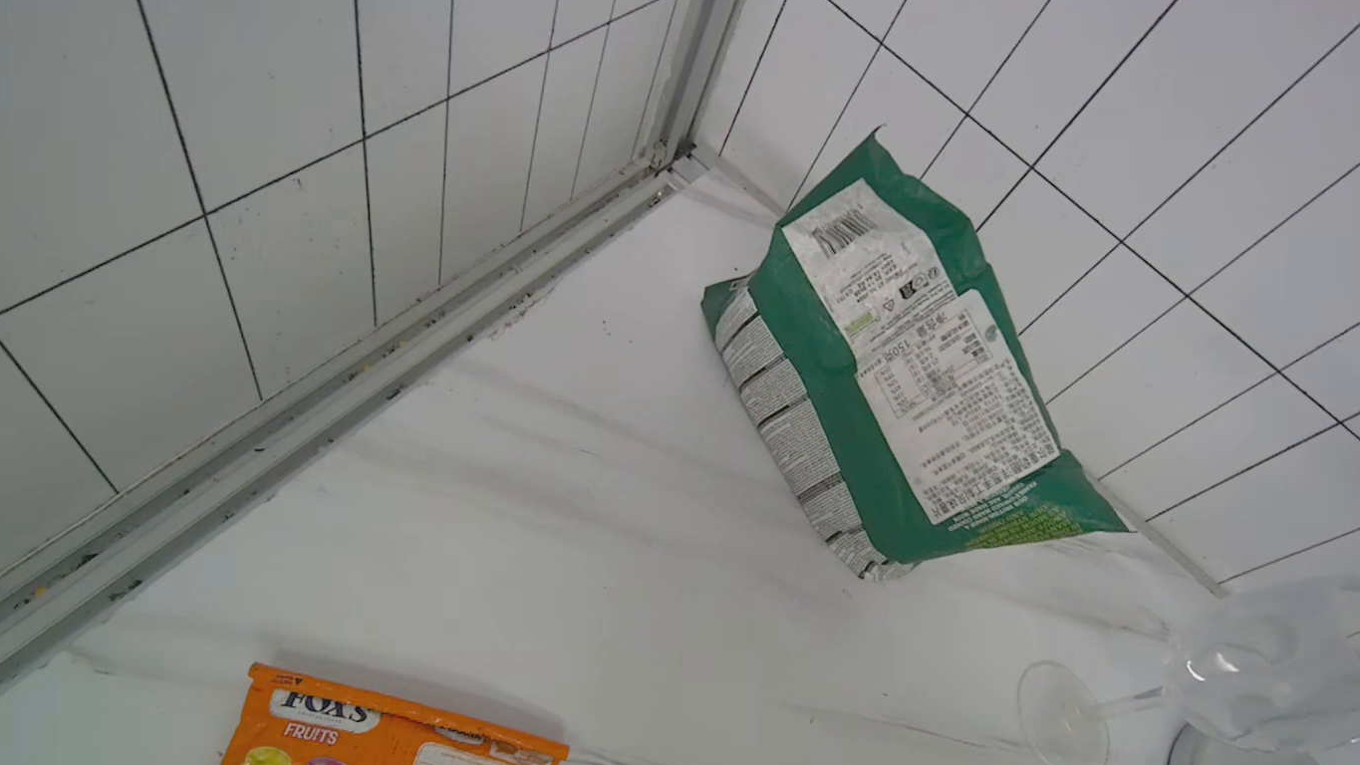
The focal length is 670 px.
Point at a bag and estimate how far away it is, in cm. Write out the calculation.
Pixel: (866, 333)
Edges: (799, 202), (978, 548)
Size in pixels = √((978 - 799)² + (548 - 202)²) = 390 px
Actual size ≈ 19.9 cm
Depth = focal length × actual size / size in pixels = 670 × 19.9 / 390 = 34.2 cm
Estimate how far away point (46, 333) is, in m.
0.260
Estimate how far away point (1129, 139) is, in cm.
43.6
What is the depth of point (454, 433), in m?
0.373
